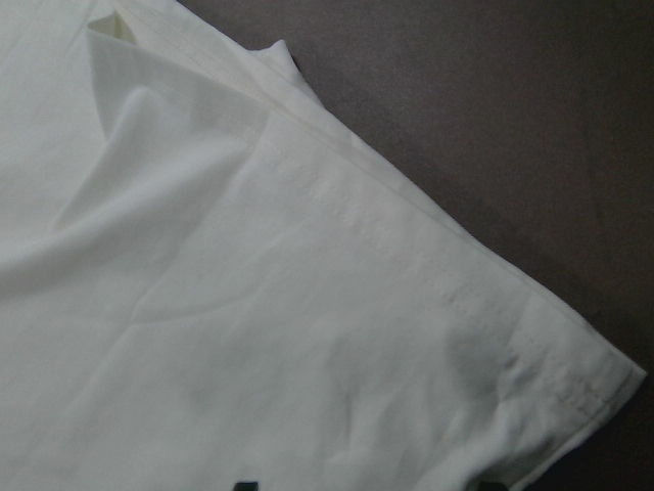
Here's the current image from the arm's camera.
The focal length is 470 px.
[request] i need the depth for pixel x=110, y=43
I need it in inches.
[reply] 9.6 inches
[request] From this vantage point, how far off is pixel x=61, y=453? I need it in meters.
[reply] 0.209 meters
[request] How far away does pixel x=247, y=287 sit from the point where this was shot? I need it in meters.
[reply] 0.195 meters
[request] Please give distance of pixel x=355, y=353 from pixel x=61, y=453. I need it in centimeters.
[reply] 14.3 centimeters
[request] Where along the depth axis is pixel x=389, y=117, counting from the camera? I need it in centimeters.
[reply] 19.4 centimeters
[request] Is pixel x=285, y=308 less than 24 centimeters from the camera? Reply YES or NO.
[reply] YES
